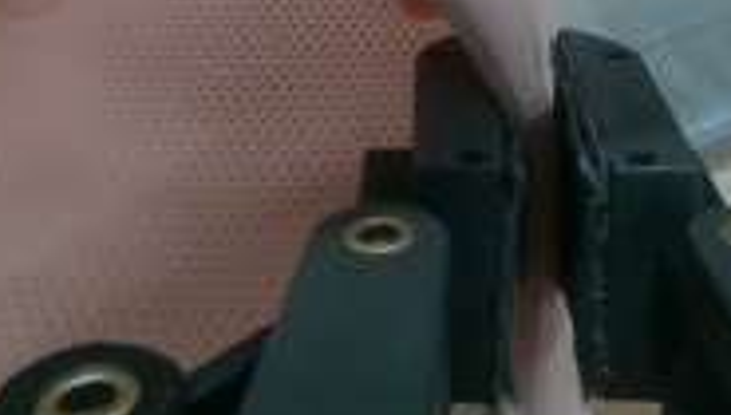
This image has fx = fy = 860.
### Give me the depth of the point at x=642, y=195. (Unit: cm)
About 7.9 cm

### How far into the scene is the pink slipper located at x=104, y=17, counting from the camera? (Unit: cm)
About 16.3 cm

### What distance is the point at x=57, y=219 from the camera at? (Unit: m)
About 0.145 m

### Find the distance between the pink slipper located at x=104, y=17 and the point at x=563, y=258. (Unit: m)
About 0.106 m

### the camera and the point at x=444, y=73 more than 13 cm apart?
No

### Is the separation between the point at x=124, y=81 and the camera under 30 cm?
Yes

